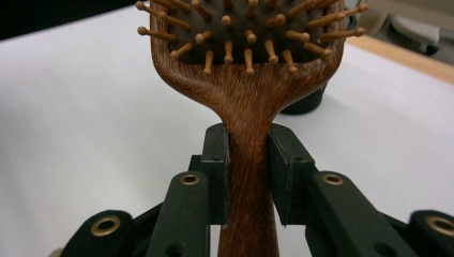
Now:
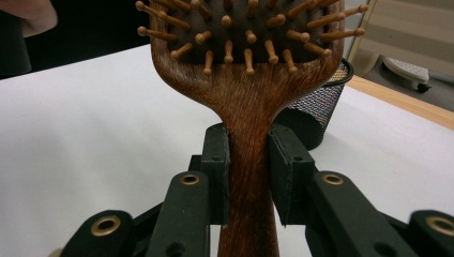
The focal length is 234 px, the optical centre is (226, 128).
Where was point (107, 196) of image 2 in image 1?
[92, 165]
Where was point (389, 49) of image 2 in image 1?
[398, 7]
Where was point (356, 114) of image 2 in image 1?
[358, 74]
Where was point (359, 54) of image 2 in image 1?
[366, 14]
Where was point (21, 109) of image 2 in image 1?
out of view
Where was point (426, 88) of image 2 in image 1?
[435, 50]
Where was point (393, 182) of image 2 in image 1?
[393, 144]
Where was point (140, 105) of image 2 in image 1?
[126, 70]
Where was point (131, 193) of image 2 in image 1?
[116, 161]
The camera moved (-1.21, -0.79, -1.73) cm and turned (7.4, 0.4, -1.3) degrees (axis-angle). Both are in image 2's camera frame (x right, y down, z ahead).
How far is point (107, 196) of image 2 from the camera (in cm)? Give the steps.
Same point in image 1: (92, 165)
Lens distortion: small
Corrected for the turn = (92, 165) rotated by (-7.4, -0.4, 1.3) degrees = (85, 194)
Disparity in x = 85 - 107 = -22 px
Pixels from centre = 85 - 226 = -141 px
Depth = (focal length * move right - pixels from centre * move ahead) / disparity = (234 * (-1.21) - (-141) * (-1.73)) / (-22) = (-283.14 - 243.93) / (-22) = -527.07 / (-22) = 24.0 cm
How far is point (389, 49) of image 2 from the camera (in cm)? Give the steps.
Same point in image 1: (398, 7)
Lens distortion: small
Corrected for the turn = (398, 7) rotated by (-7.4, -0.4, 1.3) degrees = (389, 47)
Disparity in y = 47 - 49 = -2 px, too small to triangulate
Depth ~ 122.6 cm
